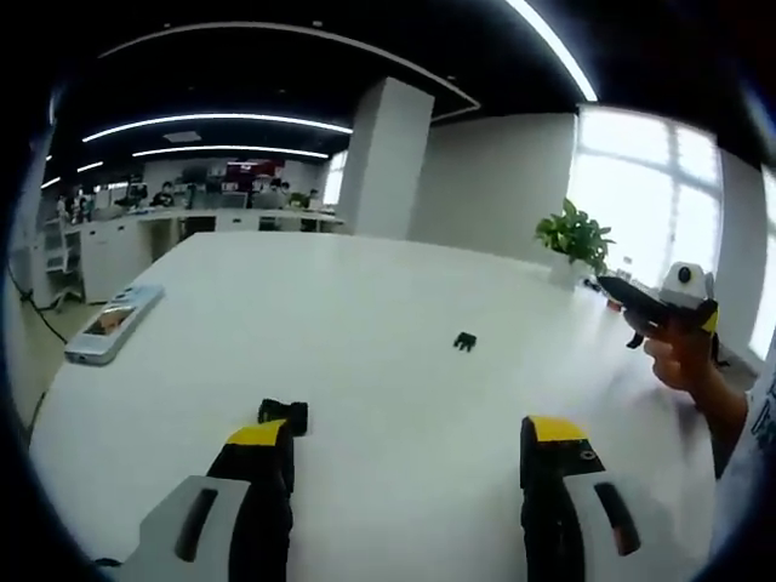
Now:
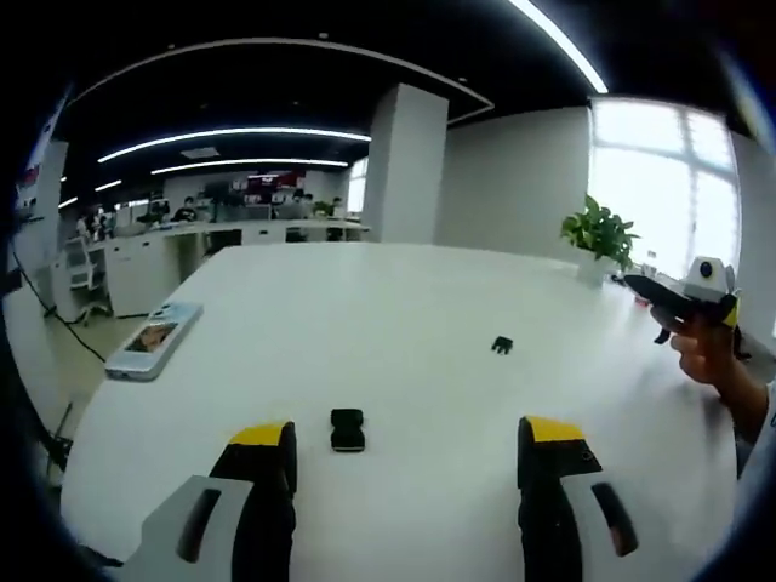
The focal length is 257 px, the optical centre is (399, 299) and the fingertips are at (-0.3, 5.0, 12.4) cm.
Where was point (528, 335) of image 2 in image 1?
[495, 334]
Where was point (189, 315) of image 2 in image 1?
[149, 298]
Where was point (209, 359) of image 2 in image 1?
[164, 343]
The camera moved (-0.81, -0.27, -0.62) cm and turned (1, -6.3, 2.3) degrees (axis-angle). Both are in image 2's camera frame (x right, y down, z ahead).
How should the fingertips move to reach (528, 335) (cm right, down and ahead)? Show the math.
In image 1: (495, 334)
Lens distortion: small
Without the rotation = (495, 334) rotated by (-1, 6.3, -2.3) degrees = (531, 336)
Shift in x = 531 - 528 = 3 px, too small to triangulate
Depth ~ 26.9 cm
Right of the camera ~ 15.0 cm
Down from the camera ~ 4.1 cm
Offset = (right, down, depth) - fingertips = (15.0, 4.1, 26.9) - (-0.3, 5.0, 12.4) = (15.3, -0.9, 14.5) cm
Between the fingers? no
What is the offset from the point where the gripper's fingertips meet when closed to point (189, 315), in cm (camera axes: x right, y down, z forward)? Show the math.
In image 1: (149, 298)
Lens distortion: too large to triangulate
Depth ~ 20.3 cm
Right of the camera ~ -22.1 cm
Down from the camera ~ 1.7 cm
Offset = (right, down, depth) - fingertips = (-22.1, 1.7, 20.3) - (-0.3, 5.0, 12.4) = (-21.8, -3.3, 7.9) cm
Between the fingers? no
